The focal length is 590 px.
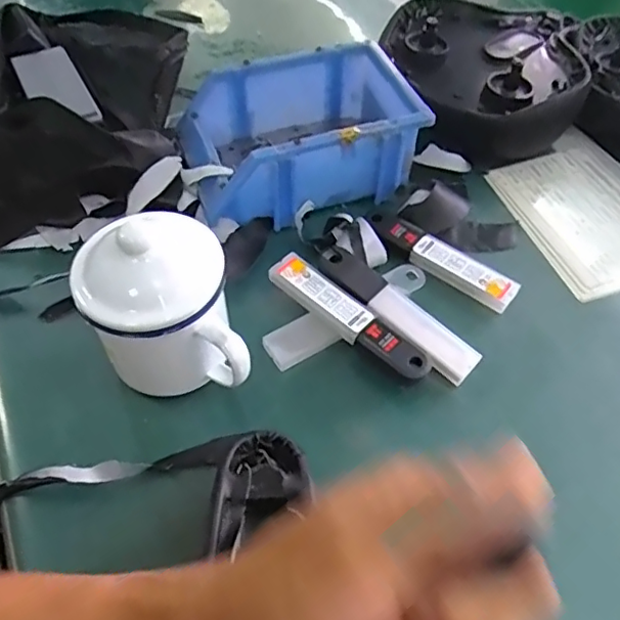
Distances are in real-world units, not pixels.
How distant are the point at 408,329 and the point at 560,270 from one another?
145 millimetres

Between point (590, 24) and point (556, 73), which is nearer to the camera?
point (556, 73)

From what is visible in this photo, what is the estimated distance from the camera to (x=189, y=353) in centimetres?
35.1

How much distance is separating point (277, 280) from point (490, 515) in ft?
0.886

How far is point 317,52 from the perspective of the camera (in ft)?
1.651

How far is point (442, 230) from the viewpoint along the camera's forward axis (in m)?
0.473

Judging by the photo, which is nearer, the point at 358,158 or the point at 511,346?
the point at 511,346

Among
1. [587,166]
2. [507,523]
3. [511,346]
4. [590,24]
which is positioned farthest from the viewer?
[590,24]

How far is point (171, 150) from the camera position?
0.467 m

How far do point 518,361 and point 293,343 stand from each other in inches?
5.97

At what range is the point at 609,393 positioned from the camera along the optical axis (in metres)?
0.387

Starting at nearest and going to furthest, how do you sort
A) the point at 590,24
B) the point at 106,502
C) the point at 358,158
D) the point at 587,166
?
the point at 106,502, the point at 358,158, the point at 587,166, the point at 590,24

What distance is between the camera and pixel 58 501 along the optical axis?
1.109 feet

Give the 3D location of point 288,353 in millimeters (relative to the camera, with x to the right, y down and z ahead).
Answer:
(-15, 29, 392)

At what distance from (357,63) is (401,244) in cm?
17.9

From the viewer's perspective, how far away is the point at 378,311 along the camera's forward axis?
40.0 centimetres

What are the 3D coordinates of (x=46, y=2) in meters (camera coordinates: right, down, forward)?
(-0.324, -0.378, 0.730)

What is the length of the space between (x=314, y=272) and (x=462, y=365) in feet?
0.390

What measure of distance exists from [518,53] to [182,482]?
1.594 ft

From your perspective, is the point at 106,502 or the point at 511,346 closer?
the point at 106,502

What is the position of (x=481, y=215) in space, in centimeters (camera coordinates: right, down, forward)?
(14.1, -7.8, 49.0)

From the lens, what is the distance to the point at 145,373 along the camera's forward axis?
35.9cm

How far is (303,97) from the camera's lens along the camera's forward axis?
0.527m
